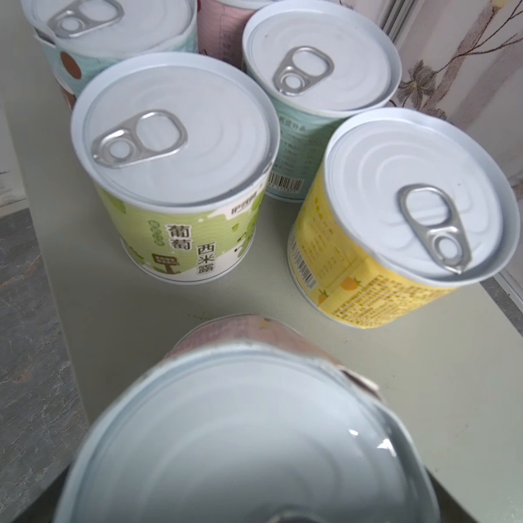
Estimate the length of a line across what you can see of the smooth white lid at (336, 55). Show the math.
Real span ~ 7.5 cm
Edge pixels: (244, 53), (398, 57)
Span in pixels = sqrt((398 - 244)**2 + (57 - 53)**2) = 154 px
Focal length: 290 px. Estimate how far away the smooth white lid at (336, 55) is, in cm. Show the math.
Depth = focal length * real span / span in pixels = 290 * 7.5 / 154 = 14.1 cm
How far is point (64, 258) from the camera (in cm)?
14.6
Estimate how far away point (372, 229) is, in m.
0.102
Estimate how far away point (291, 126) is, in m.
0.129
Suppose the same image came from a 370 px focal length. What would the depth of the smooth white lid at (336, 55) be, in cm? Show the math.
Depth = focal length * real span / span in pixels = 370 * 7.5 / 154 = 18.0 cm
